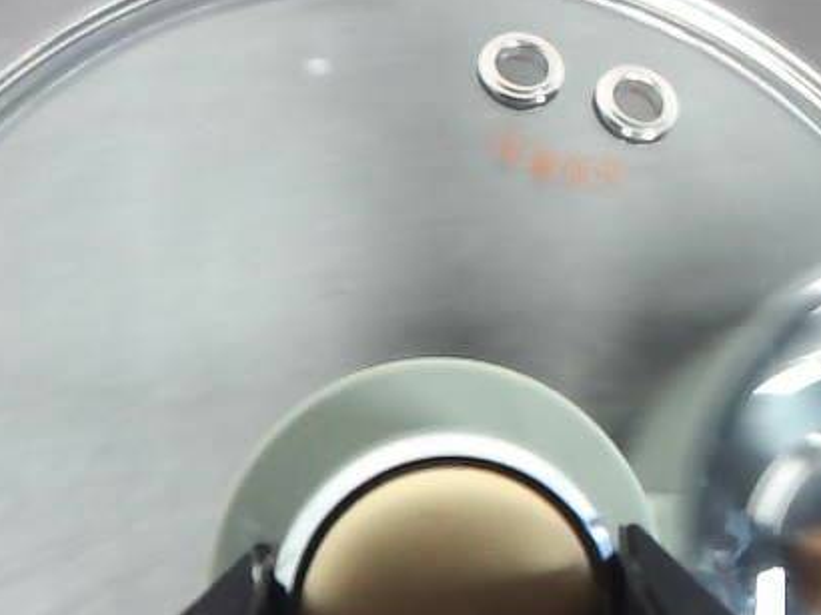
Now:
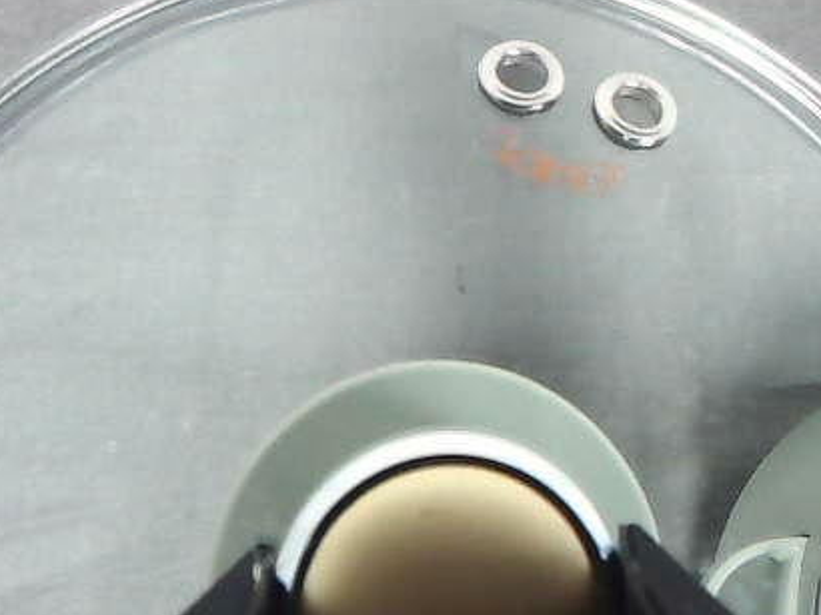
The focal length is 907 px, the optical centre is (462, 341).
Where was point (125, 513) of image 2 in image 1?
[24, 571]
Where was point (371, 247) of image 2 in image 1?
[238, 265]
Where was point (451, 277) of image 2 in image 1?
[323, 283]
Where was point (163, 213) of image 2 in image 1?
[22, 262]
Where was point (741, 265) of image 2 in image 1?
[607, 227]
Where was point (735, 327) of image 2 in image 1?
[609, 290]
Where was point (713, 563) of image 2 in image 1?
hidden
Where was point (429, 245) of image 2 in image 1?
[296, 254]
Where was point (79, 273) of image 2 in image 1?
out of view
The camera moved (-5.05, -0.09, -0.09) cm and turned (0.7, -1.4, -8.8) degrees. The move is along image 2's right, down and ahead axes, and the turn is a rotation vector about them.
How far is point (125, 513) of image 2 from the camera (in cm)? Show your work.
In image 1: (24, 571)
Lens distortion: small
Corrected for the turn = (24, 571) rotated by (-0.7, 1.4, 8.8) degrees = (19, 512)
Shift in x = 19 - 125 = -106 px
Pixels from centre = 19 - 462 = -443 px
Depth = (focal length * move right - pixels from centre * move ahead) / shift = (907 * (-5.05) - (-443) * (-0.09)) / (-106) = (-4580.35 - 39.87) / (-106) = -4620.22 / (-106) = 43.6 cm
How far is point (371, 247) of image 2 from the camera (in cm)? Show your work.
In image 1: (238, 265)
Lens distortion: small
Corrected for the turn = (238, 265) rotated by (-0.7, 1.4, 8.8) degrees = (275, 245)
Shift in x = 275 - 371 = -96 px
Pixels from centre = 275 - 462 = -187 px
Depth = (focal length * move right - pixels from centre * move ahead) / shift = (907 * (-5.05) - (-187) * (-0.09)) / (-96) = (-4580.35 - 16.83) / (-96) = -4597.18 / (-96) = 47.9 cm
